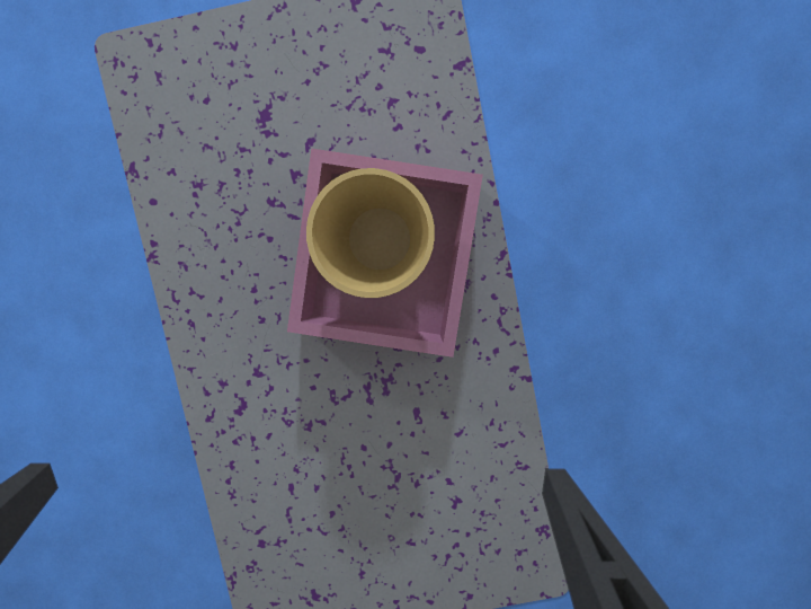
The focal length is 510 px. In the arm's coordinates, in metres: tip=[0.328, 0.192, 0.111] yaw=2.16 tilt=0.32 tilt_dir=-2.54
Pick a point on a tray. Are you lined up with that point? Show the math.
Tray: at (418, 301)
Where the gripper would land: (373, 334)
Error right in the image ≈ 0.027 m
Error up in the image ≈ 0.018 m
Image right, in the arm's axes = (cos(yaw), sin(yaw)) = (cos(2.16), sin(2.16)) = (-0.556, 0.831)
Image up, in the arm's axes = (-sin(yaw), cos(yaw)) = (-0.831, -0.556)
Move = error right × image right + error up × image up = 0.027 × (-0.556, 0.831) + 0.018 × (-0.831, -0.556) = (-0.030, 0.012) m
New position = tip + move = (0.328, 0.192) + (-0.030, 0.012) = (0.298, 0.204) m
Length of the move = √((-0.030)² + 0.012²) = 0.032 m
Lined up (within 0.02 m)? 0.032 ≥ 0.02, so no
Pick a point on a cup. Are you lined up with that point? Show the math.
Cup: at (370, 232)
Where the gripper would land: (373, 334)
Error right in the image ≈ -0.005 m
Error up in the image ≈ 0.063 m
Image right, in the arm's axes = (cos(yaw), sin(yaw)) = (cos(2.16), sin(2.16)) = (-0.556, 0.831)
Image up, in the arm's axes = (-sin(yaw), cos(yaw)) = (-0.831, -0.556)
Move = error right × image right + error up × image up = -0.005 × (-0.556, 0.831) + 0.063 × (-0.831, -0.556) = (-0.050, -0.039) m
New position = tip + move = (0.328, 0.192) + (-0.050, -0.039) = (0.278, 0.153) m
Length of the move = √((-0.050)² + (-0.039)²) = 0.063 m
Lined up (within 0.02 m)? 0.063 ≥ 0.02, so no
